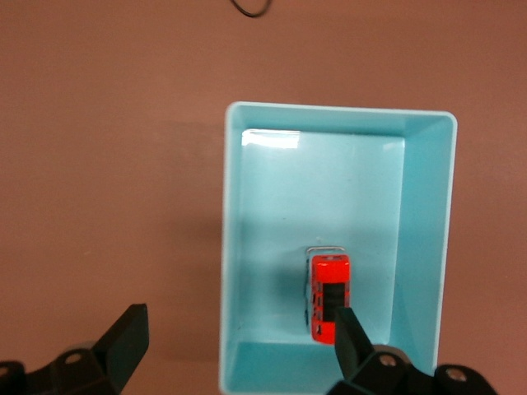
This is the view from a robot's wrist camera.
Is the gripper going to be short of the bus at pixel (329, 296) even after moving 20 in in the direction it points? No.
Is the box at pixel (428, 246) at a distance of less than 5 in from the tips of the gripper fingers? No.
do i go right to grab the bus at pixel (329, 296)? Yes.
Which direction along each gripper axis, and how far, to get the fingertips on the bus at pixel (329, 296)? Right 3.4 in, down 3.1 in, forward 7.8 in.
